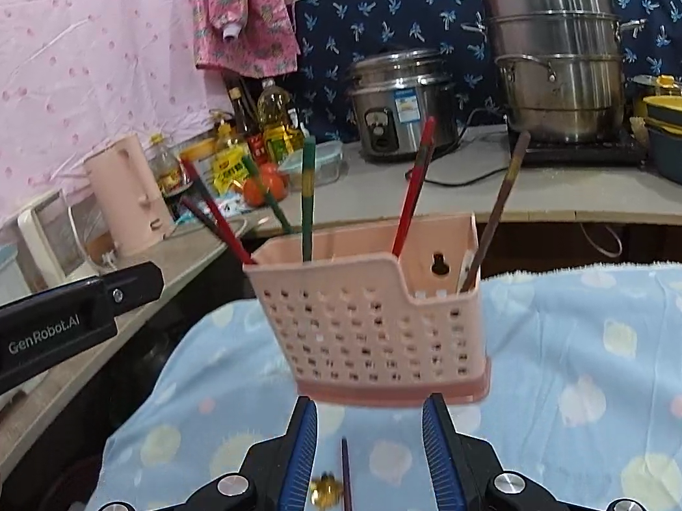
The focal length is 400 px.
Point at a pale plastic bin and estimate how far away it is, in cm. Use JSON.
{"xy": [372, 328], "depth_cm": 30.8}
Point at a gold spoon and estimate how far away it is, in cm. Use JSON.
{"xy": [325, 490], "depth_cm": 28.3}
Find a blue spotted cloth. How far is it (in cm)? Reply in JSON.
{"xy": [650, 384], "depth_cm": 26.7}
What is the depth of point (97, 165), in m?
0.641
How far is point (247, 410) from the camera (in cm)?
38.4
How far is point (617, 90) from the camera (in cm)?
57.7
